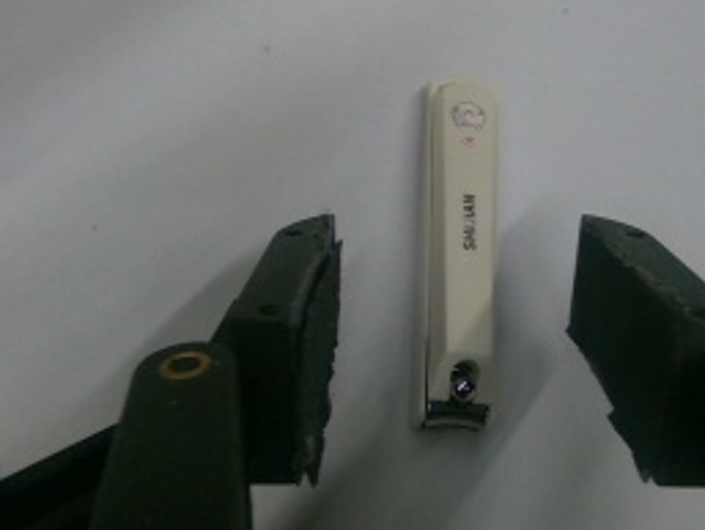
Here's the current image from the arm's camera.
Question: how far away is the white nail clipper at pixel column 456, row 391 from the camera in this shot
(A) 0.29 meters
(B) 0.17 meters
(C) 0.06 meters
(D) 0.10 meters
Answer: D

